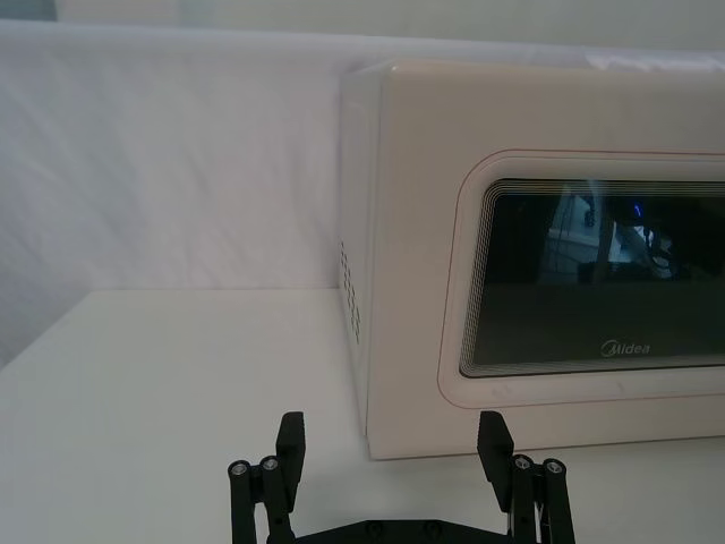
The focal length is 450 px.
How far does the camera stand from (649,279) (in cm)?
27.3

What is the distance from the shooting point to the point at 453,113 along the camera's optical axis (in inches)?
8.21

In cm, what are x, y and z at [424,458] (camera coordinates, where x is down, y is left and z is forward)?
(12.9, -4.0, 31.1)

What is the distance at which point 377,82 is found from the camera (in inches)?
8.59

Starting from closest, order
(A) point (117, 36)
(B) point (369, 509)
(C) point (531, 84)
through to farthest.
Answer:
(C) point (531, 84) → (B) point (369, 509) → (A) point (117, 36)

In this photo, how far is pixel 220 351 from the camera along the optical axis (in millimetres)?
443

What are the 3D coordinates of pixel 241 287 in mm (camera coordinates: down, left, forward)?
(20, 160, 577)

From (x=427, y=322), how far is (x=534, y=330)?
0.238 ft

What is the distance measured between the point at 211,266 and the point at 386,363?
0.373 meters

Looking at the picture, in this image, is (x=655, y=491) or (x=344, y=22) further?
(x=344, y=22)

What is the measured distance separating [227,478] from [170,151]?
359 millimetres

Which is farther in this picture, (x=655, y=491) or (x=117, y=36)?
(x=117, y=36)

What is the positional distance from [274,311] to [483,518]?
32.8cm

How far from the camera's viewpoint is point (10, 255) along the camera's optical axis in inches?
20.75

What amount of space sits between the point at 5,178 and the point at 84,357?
0.238m

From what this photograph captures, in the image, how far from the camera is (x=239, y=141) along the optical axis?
0.502 meters

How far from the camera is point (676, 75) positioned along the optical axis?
8.61 inches

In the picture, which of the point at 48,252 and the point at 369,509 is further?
the point at 48,252

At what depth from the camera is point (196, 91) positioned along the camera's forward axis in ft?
1.562

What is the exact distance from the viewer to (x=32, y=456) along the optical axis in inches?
12.25

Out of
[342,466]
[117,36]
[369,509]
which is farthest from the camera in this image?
[117,36]

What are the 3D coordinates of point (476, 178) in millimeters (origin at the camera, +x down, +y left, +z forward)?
(-47, -55, 223)

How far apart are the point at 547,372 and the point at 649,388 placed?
0.254ft
